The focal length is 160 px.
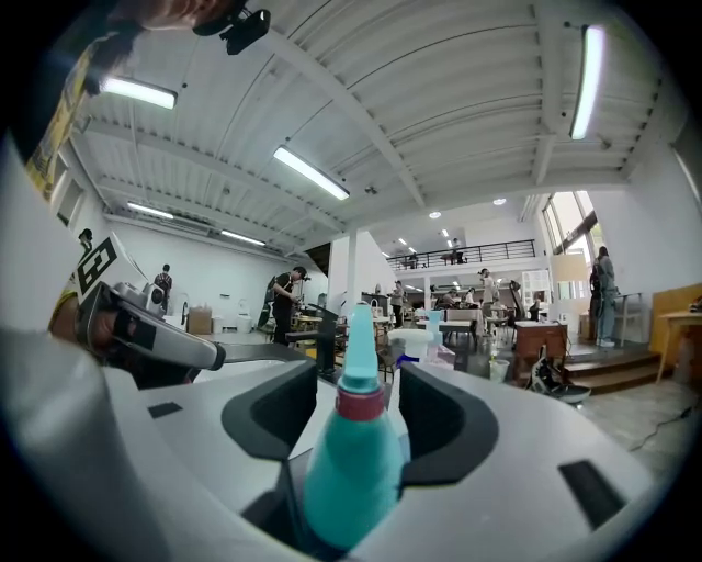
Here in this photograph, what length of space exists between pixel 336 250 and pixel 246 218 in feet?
7.850

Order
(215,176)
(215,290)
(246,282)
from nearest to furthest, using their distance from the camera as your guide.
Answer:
(215,176) → (215,290) → (246,282)

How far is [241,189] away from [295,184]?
3.434ft

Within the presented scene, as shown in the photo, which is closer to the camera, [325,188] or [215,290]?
[325,188]

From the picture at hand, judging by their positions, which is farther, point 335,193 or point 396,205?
point 396,205

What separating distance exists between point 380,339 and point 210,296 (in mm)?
4663

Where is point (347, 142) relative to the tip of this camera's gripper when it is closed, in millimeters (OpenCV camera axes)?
(-83, -1748, 1573)

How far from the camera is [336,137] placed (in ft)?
5.310

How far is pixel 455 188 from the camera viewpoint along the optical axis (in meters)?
2.256

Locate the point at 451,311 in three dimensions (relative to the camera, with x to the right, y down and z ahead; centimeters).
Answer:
(140.8, 44.5, 219.1)

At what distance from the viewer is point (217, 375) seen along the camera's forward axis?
36.2 centimetres

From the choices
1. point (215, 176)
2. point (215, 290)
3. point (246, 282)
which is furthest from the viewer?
point (246, 282)

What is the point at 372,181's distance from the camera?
2.385m

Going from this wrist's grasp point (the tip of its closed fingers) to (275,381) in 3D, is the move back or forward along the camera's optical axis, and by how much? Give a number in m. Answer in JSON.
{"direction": "back", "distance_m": 0.042}

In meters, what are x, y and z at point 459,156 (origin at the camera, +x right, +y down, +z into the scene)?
(1.374, -1.635, 1.659)

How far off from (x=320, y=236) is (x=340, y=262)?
864mm

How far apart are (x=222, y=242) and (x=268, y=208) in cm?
214.4

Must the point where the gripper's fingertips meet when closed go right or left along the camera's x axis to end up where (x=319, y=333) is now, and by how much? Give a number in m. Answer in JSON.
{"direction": "left", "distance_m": 0.097}

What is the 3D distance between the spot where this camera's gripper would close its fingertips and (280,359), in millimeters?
578

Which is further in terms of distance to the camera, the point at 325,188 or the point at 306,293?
the point at 306,293

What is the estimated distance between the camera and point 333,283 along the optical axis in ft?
13.447

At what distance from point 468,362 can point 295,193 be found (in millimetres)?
3838

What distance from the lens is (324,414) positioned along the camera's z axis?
0.293 metres

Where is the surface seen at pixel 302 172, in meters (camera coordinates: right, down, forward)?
(-0.661, -1.362, 1.827)

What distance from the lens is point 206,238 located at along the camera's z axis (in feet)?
11.744

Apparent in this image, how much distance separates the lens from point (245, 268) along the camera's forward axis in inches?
176.36

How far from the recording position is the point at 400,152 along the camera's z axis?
5.818 feet
